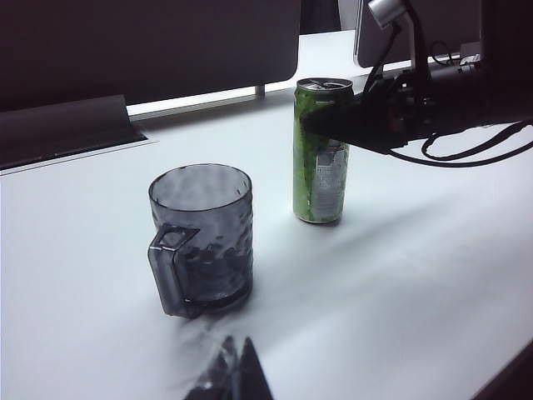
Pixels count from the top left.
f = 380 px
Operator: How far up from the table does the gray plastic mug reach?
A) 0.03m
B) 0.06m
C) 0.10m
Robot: C)
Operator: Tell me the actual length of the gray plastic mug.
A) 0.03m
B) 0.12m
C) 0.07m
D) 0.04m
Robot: B)
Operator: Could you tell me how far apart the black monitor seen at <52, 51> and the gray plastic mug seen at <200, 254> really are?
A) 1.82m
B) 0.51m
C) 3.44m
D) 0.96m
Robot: B)
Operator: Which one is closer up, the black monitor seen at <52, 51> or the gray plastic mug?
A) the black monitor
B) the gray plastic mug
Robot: B)
